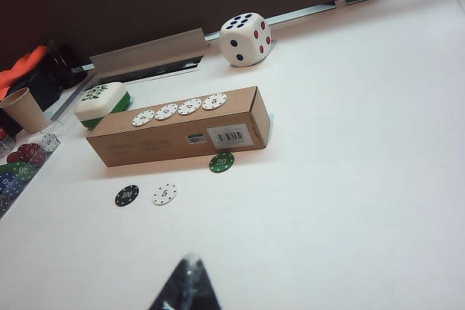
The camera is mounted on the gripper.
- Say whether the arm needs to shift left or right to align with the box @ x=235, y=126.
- Right.
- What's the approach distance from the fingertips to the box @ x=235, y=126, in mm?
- That'd be 349 millimetres.
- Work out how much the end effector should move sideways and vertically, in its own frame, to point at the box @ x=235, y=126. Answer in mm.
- You'd move 18 millimetres right and 172 millimetres down.
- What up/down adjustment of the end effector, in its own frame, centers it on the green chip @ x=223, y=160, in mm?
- Shift 228 millimetres down.
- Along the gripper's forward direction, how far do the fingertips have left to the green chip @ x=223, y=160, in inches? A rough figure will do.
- Close to 13 inches.
